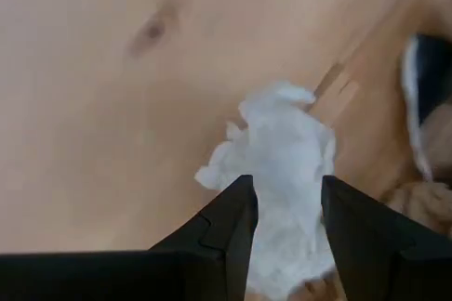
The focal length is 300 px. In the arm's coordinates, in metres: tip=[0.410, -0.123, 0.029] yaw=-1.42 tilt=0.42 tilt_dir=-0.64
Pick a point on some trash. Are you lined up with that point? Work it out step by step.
Trash: at (280, 150)
Going straight down, the gripper lands at: (272, 179)
Error right in the picture ≈ 0.004 m
Error up in the picture ≈ 0.012 m
Picture right, in the arm's axes = (cos(yaw), sin(yaw)) = (cos(-1.42), sin(-1.42)) = (0.150, -0.989)
Picture up, in the arm's axes = (-sin(yaw), cos(yaw)) = (0.989, 0.150)
Move = error right · picture right + error up · picture up = 0.004 · (0.150, -0.989) + 0.012 · (0.989, 0.150) = (0.012, -0.002) m
Target = tip + move = (0.410, -0.123) + (0.012, -0.002) = (0.422, -0.125) m
Length of the move = √(0.012² + (-0.002)²) = 0.012 m
Lined up (within 0.02 m)? 0.012 < 0.02, so yes
